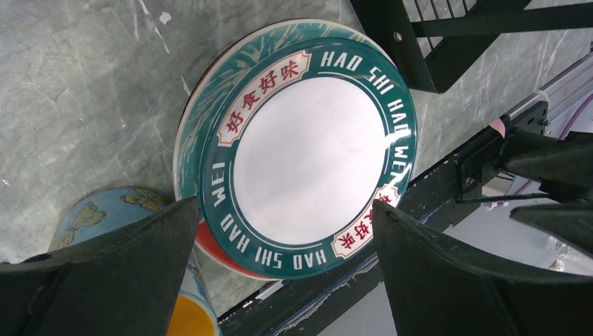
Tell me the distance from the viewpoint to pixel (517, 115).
around 43.6 centimeters
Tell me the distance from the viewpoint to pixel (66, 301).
around 6.4 centimeters
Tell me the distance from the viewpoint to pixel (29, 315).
around 5.7 centimeters
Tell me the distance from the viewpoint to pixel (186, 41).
around 20.6 centimeters
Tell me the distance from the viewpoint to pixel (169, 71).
around 20.7 centimeters
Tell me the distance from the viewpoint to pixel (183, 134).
around 19.0 centimeters
